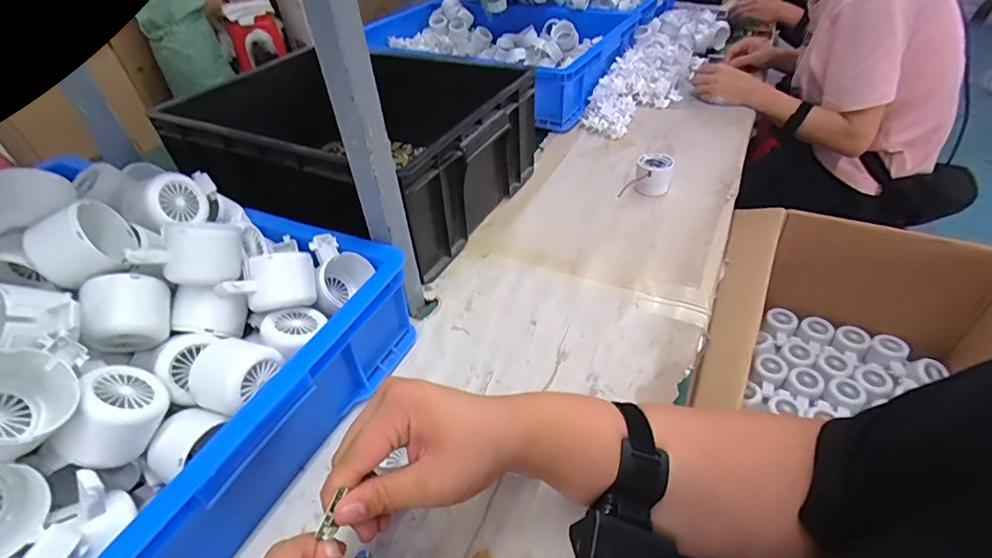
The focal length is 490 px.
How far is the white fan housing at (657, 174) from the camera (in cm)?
76.5
